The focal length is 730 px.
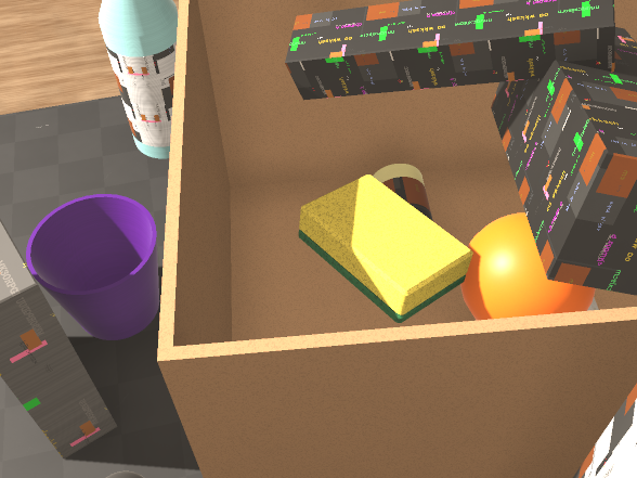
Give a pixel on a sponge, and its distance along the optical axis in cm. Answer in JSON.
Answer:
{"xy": [384, 246], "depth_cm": 41.5}

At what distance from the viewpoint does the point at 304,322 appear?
553 millimetres

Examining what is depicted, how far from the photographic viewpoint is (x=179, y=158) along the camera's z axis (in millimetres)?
358

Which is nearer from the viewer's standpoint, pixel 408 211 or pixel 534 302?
pixel 534 302

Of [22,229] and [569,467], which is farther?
[22,229]

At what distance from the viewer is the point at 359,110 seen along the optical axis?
0.58 metres

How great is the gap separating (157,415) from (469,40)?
12.75 inches

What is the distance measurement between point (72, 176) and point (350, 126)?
258mm

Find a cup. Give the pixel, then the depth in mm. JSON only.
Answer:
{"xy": [99, 259], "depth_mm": 569}

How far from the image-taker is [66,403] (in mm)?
454

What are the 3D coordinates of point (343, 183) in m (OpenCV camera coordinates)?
(0.022, -0.049, 0.641)

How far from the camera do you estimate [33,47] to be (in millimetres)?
858

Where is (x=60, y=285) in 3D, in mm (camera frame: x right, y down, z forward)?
(-189, 34, 536)

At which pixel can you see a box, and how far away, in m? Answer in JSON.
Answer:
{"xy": [454, 39], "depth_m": 0.422}

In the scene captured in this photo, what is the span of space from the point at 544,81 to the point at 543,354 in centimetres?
18.9

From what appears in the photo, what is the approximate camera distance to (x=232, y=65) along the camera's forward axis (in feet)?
1.77

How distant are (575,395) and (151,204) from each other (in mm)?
407

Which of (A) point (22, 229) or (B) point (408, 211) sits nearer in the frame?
(B) point (408, 211)

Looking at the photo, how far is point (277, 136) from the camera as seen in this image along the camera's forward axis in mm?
599

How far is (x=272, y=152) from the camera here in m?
0.61
